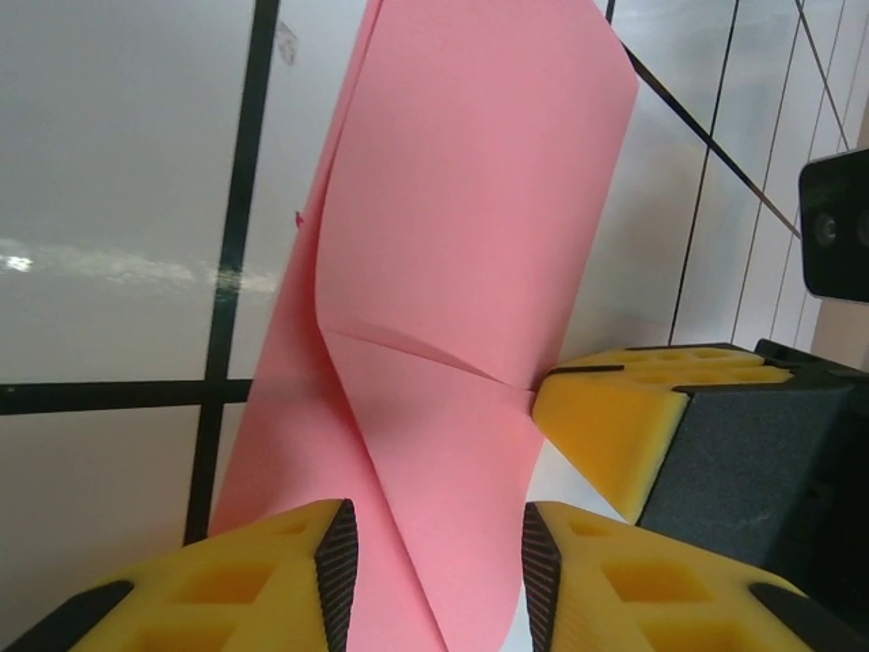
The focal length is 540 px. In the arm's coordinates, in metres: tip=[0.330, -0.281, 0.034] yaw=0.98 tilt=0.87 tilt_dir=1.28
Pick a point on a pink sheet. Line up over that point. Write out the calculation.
Pink sheet: pixel (454, 207)
Spot straight below the gripper: (350, 478)
Gap right in the picture ≈ 0.031 m
Gap up in the picture ≈ 0.053 m
Picture right, in the arm's axes = (cos(yaw), sin(yaw)) = (cos(0.98), sin(0.98)) = (0.557, 0.830)
Picture up, in the arm's axes = (-sin(yaw), cos(yaw)) = (-0.830, 0.557)
Move = gap right × picture right + gap up × picture up = 0.031 × (0.557, 0.830) + 0.053 × (-0.830, 0.557) = (-0.027, 0.055) m
Target = tip + move = (0.330, -0.281) + (-0.027, 0.055) = (0.303, -0.226) m
Distance to move = √((-0.027)² + 0.055²) = 0.061 m
Lined up already (within 0.02 m)? 0.061 ≥ 0.02, so no
